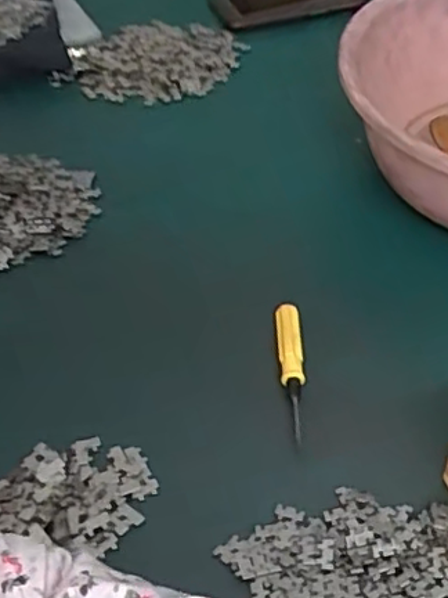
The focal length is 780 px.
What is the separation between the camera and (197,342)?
61.7cm

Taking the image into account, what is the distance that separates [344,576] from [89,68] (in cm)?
58.2

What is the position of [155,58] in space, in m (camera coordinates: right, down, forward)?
(-0.061, -0.223, 0.811)

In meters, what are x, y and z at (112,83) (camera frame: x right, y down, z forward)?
(-0.101, -0.197, 0.805)

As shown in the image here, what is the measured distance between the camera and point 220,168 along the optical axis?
29.61 inches

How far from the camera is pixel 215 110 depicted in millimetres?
794

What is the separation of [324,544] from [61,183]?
1.293 feet

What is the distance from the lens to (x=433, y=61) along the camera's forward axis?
2.473 feet

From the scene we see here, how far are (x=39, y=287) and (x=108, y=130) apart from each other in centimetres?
21.2

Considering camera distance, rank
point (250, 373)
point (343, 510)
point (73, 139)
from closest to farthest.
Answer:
point (343, 510) → point (250, 373) → point (73, 139)

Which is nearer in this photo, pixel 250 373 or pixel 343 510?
pixel 343 510

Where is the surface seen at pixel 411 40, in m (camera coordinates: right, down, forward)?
(0.172, -0.229, 0.740)

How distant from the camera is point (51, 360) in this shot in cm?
58.6

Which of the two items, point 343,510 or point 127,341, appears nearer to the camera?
point 343,510

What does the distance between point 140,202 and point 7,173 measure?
0.109 meters

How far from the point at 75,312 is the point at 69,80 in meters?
0.288

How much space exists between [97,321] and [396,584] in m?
0.318

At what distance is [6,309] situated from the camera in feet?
1.989

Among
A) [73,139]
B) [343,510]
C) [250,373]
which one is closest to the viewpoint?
[343,510]

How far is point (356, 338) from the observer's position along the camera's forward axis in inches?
23.91

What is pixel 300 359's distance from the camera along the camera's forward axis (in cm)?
52.7

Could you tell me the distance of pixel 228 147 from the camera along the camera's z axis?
76.4 centimetres
